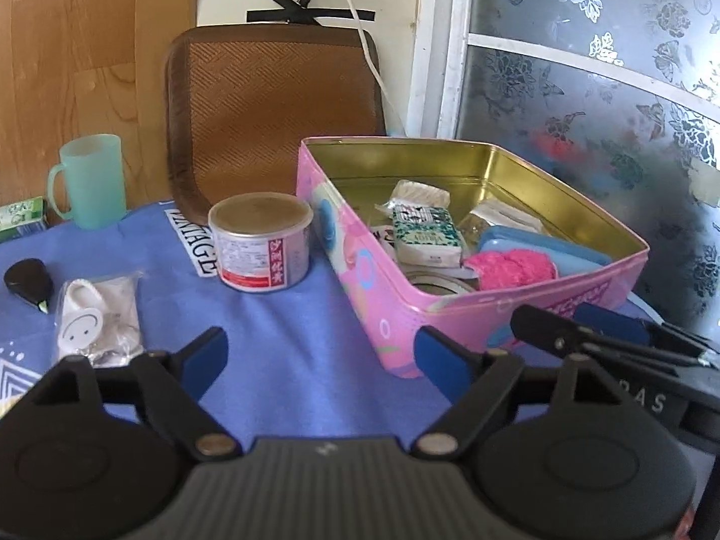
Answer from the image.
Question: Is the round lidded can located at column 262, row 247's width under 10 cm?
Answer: yes

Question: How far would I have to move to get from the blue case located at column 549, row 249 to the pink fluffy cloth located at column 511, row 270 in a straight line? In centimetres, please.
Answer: 5.5

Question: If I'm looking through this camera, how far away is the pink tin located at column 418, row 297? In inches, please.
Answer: 7.7

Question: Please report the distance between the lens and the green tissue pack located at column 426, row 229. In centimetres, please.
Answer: 31.5

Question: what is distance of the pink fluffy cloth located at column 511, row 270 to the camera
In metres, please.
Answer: 0.261

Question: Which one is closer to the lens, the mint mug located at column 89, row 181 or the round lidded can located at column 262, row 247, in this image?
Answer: round lidded can

